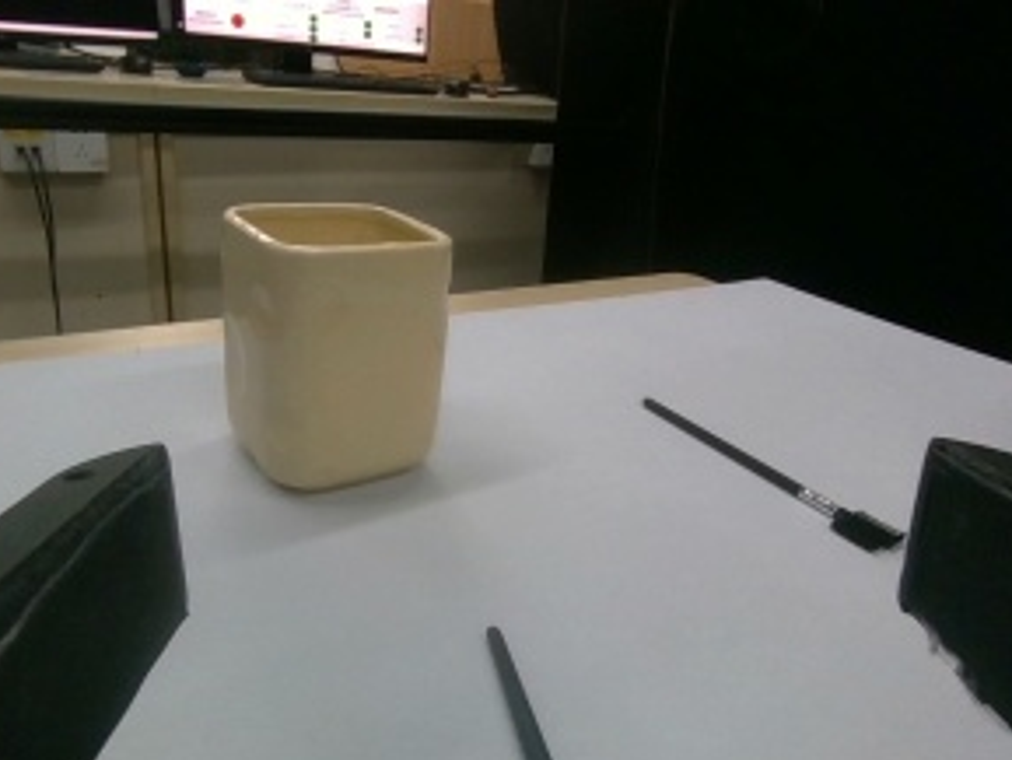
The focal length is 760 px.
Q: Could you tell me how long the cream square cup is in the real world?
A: Roughly 5.4 in.
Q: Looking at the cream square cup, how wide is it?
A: Roughly 3.8 in.
